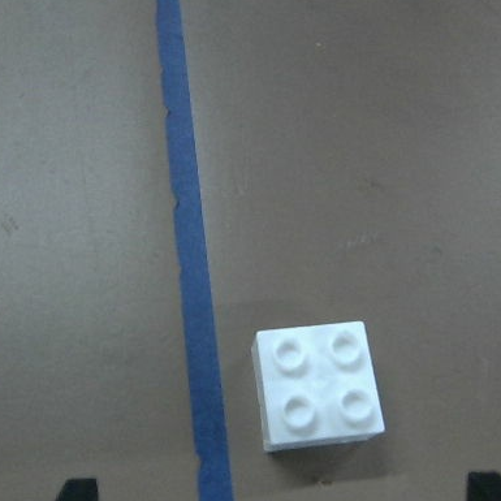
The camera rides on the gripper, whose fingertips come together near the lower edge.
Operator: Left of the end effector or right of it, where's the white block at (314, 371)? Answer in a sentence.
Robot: With respect to the fingers, the white block at (314, 371) is located on the right.
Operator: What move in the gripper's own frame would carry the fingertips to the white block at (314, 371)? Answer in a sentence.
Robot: In the gripper's own frame, the offset from the fingertips to the white block at (314, 371) is 0.011 m to the right, 0.029 m up and 0.014 m forward.
